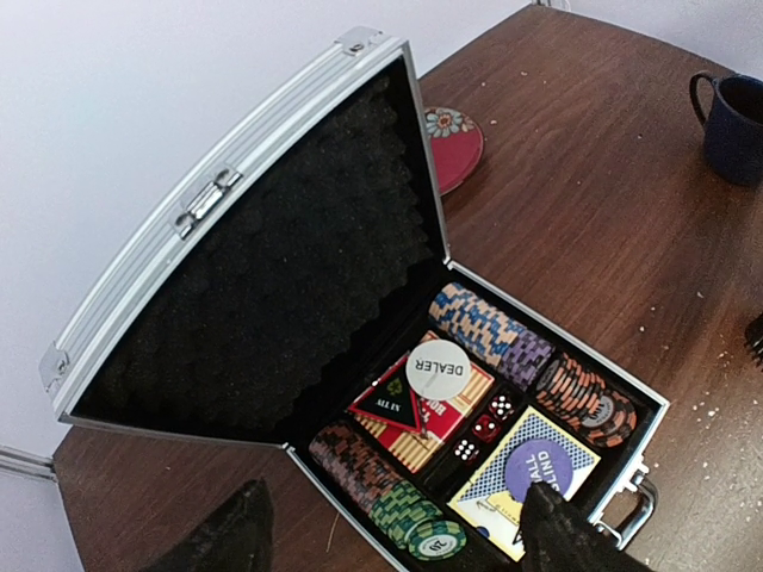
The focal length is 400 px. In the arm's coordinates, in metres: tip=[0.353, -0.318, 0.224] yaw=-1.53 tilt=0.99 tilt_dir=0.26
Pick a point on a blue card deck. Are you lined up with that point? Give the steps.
Blue card deck: pixel (507, 495)
Where the gripper would land if lowered straight down: (479, 508)
Gap right in the image ≈ 0.019 m
Gap up in the image ≈ 0.007 m
Image right, in the arm's axes = (cos(yaw), sin(yaw)) = (cos(-1.53), sin(-1.53)) = (0.041, -0.999)
Image up, in the arm's axes = (-sin(yaw), cos(yaw)) = (0.999, 0.041)
Move = gap right × image right + gap up × image up = 0.019 × (0.041, -0.999) + 0.007 × (0.999, 0.041) = (0.008, -0.019) m
Target = tip + move = (0.353, -0.318) + (0.008, -0.019) = (0.361, -0.337) m
Distance to move = √(0.008² + (-0.019)²) = 0.021 m
Lined up (within 0.02 m)? 0.021 ≥ 0.02, so no
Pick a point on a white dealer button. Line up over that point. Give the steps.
White dealer button: pixel (436, 366)
Where the gripper would land if lowered straight down: (479, 508)
Gap right in the image ≈ -0.024 m
Gap up in the image ≈ 0.103 m
Image right, in the arm's axes = (cos(yaw), sin(yaw)) = (cos(-1.53), sin(-1.53)) = (0.041, -0.999)
Image up, in the arm's axes = (-sin(yaw), cos(yaw)) = (0.999, 0.041)
Move = gap right × image right + gap up × image up = -0.024 × (0.041, -0.999) + 0.103 × (0.999, 0.041) = (0.102, 0.028) m
Target = tip + move = (0.353, -0.318) + (0.102, 0.028) = (0.455, -0.290) m
Distance to move = √(0.102² + 0.028²) = 0.106 m
Lined up to begin with (within 0.02 m)? 0.106 ≥ 0.02, so no
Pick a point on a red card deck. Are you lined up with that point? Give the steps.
Red card deck: pixel (405, 435)
Where the gripper would land if lowered straight down: (479, 508)
Gap right in the image ≈ -0.052 m
Gap up in the image ≈ 0.056 m
Image right, in the arm's axes = (cos(yaw), sin(yaw)) = (cos(-1.53), sin(-1.53)) = (0.041, -0.999)
Image up, in the arm's axes = (-sin(yaw), cos(yaw)) = (0.999, 0.041)
Move = gap right × image right + gap up × image up = -0.052 × (0.041, -0.999) + 0.056 × (0.999, 0.041) = (0.054, 0.054) m
Target = tip + move = (0.353, -0.318) + (0.054, 0.054) = (0.407, -0.264) m
Distance to move = √(0.054² + 0.054²) = 0.076 m
Lined up (within 0.02 m)? 0.076 ≥ 0.02, so no
